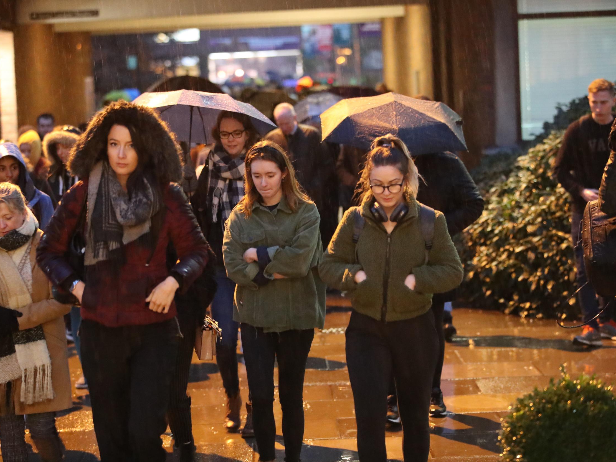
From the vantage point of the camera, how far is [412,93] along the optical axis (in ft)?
119

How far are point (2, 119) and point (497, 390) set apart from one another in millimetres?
18409

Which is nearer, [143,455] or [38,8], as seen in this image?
[143,455]

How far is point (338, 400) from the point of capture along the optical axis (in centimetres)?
1351

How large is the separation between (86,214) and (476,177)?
16641 mm

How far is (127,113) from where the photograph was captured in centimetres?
869

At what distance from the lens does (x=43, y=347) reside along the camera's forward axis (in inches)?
412

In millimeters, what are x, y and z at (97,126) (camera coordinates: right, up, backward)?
(-1046, 521, -8677)

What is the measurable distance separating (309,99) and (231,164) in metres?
15.4

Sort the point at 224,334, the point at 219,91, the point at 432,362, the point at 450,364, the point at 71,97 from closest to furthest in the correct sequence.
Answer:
the point at 432,362
the point at 224,334
the point at 450,364
the point at 219,91
the point at 71,97

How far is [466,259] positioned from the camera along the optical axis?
2155 centimetres

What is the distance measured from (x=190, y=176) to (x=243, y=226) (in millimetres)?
3104

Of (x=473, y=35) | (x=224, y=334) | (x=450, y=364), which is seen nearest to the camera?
(x=224, y=334)

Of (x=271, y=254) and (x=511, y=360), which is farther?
(x=511, y=360)

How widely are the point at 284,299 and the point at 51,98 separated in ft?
94.1

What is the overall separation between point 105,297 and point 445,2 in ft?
73.3

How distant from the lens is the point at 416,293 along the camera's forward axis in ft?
28.9

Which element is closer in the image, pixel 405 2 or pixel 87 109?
pixel 405 2

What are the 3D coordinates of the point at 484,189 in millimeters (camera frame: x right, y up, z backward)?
(2376, 553, -23474)

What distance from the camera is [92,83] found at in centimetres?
4280

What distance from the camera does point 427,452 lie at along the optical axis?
8947 millimetres

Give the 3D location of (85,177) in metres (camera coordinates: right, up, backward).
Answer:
(-1.11, 0.26, -8.71)

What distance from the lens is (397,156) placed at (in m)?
8.95
